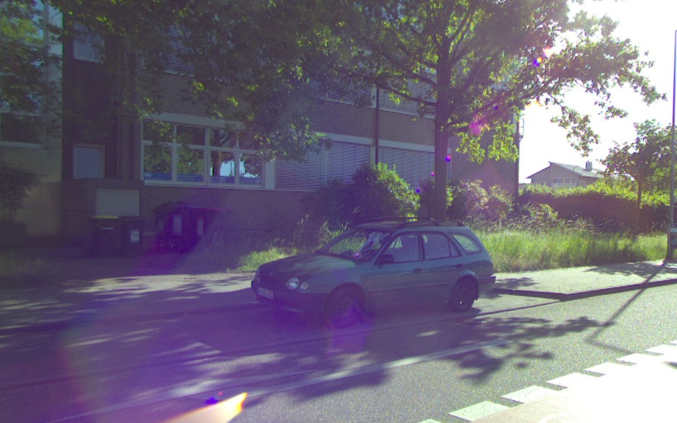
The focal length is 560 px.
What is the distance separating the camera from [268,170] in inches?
877

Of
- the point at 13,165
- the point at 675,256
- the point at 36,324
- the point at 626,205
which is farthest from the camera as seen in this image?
the point at 626,205

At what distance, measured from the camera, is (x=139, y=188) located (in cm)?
1602

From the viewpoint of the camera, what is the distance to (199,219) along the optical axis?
16.1 metres

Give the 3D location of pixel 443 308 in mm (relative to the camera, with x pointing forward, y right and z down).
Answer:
(9189, 1757, 1546)

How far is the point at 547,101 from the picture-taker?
18029mm

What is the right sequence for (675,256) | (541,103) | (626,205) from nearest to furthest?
(541,103) < (675,256) < (626,205)

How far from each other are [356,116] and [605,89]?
11.3 meters

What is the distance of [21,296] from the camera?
8.78 m

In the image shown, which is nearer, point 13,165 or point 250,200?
point 13,165

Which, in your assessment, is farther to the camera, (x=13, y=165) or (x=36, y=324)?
(x=13, y=165)

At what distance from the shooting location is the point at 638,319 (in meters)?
8.19

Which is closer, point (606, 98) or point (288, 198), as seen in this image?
point (606, 98)

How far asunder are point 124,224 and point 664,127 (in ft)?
66.1

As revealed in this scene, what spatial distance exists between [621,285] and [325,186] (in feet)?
37.7

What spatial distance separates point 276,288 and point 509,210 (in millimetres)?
25700

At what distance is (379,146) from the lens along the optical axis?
25.5 metres

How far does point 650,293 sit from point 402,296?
621 cm

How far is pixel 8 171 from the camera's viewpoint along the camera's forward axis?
15.0 meters

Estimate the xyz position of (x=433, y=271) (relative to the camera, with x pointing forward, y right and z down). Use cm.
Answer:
(867, 150, 90)

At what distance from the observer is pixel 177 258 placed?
13.4m

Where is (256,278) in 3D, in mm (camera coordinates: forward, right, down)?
(8385, -1185, 950)

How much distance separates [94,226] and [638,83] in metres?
15.9
